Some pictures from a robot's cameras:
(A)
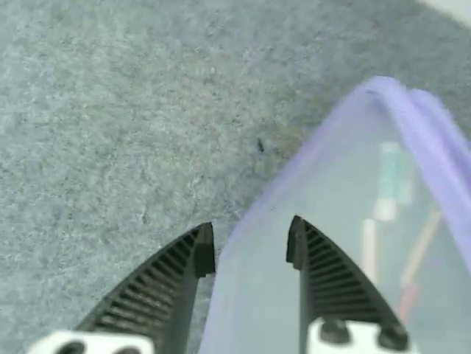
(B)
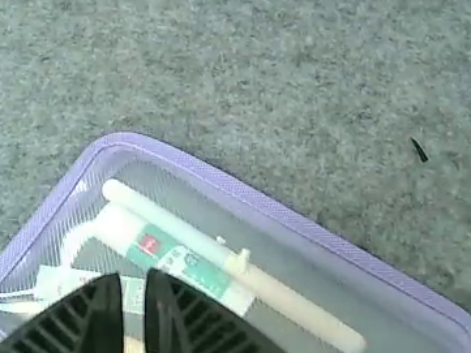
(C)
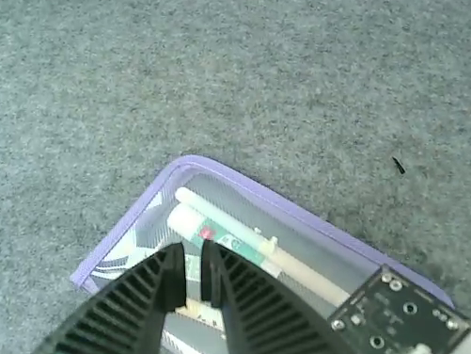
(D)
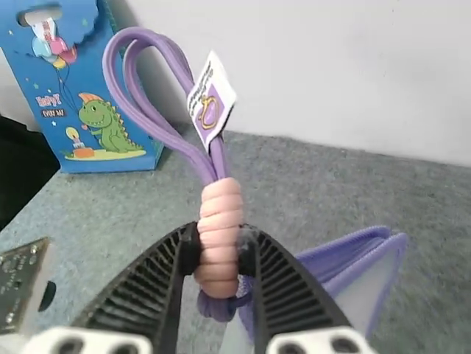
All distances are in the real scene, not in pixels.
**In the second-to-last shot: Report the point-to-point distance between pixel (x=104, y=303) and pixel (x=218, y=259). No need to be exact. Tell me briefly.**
Just about 3 centimetres.

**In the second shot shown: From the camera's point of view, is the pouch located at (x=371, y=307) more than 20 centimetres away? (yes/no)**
yes

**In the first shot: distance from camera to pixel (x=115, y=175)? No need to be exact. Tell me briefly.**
Somewhere near 28 centimetres.

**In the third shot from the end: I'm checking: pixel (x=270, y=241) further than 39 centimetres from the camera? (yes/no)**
no

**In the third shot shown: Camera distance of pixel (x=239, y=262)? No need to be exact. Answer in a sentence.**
It's 12 centimetres away.

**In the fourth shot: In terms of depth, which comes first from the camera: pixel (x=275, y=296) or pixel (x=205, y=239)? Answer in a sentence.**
Pixel (x=275, y=296) is the nearer one.

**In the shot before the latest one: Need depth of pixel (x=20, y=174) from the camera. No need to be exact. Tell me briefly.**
Roughly 30 centimetres from the viewpoint.

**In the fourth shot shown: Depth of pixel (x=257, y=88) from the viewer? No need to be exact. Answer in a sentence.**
It's 43 centimetres away.

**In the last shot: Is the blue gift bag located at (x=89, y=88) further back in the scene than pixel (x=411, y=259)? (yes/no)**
yes

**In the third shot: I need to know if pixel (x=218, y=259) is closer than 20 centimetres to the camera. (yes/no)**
yes

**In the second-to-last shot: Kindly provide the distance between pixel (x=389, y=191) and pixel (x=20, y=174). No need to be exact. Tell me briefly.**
26 centimetres or so.

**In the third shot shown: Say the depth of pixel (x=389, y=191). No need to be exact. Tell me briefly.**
Close to 30 centimetres.

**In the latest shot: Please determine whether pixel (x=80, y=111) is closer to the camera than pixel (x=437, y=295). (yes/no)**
no

